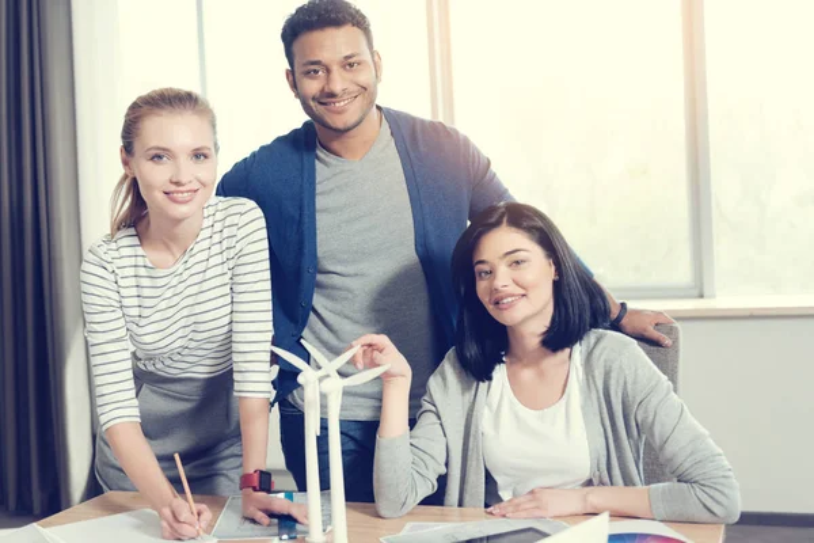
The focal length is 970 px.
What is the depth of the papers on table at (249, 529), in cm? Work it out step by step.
Edges: (217, 518), (330, 512)
Physical span ≈ 18.7 cm
Span in pixels = sqrt((330 - 217)^2 + (518 - 512)^2) = 113 px
Depth = focal length * physical span / span in pixels = 970 * 18.7 / 113 = 160.5 cm
